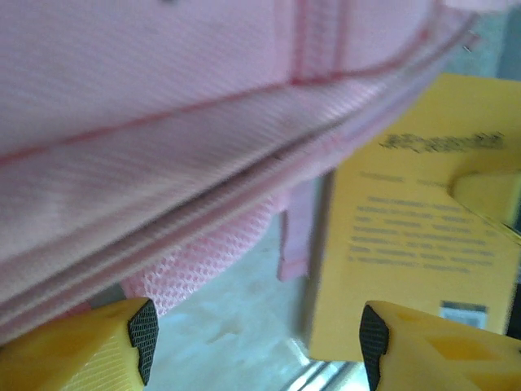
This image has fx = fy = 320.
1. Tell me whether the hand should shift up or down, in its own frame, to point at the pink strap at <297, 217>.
down
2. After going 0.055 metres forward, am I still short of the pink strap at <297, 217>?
yes
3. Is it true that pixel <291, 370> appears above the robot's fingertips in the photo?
no
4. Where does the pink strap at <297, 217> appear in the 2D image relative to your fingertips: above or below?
above
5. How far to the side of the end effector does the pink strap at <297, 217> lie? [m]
right by 0.026 metres
